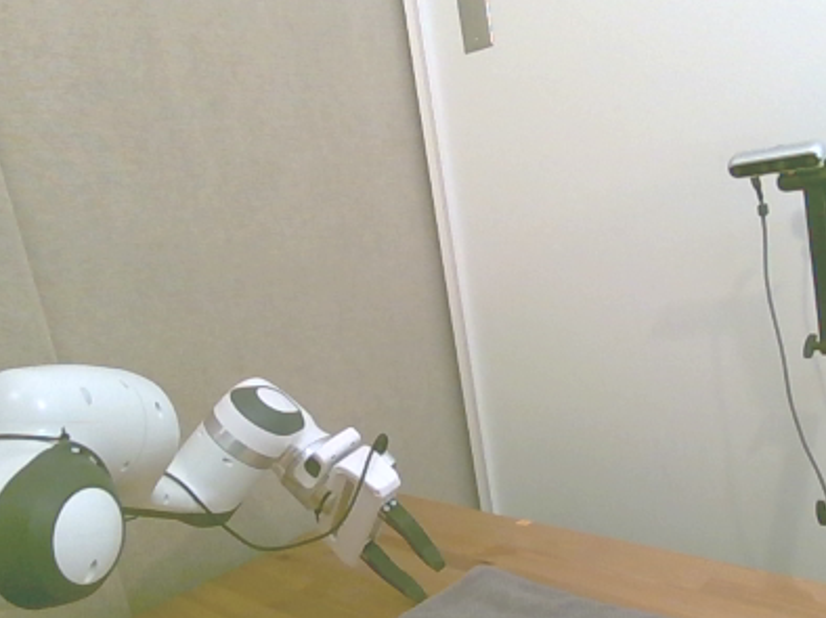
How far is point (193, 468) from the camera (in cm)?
95.1
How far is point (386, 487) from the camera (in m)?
0.965
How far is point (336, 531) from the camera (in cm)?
106.9
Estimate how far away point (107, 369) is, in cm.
74.5
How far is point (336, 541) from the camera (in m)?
1.082
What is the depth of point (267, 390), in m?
0.996
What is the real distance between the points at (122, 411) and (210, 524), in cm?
28.1
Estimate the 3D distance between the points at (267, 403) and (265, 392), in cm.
2.4
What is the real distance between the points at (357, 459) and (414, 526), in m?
0.105
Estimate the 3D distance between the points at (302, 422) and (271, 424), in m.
0.067
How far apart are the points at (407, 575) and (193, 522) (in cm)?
26.7
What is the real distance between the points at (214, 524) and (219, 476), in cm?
6.8
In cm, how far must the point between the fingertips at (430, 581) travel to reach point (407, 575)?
5.2
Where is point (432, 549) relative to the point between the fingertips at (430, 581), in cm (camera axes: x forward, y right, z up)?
-3.0, 0.6, 4.4
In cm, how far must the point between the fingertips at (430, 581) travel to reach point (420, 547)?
6.1
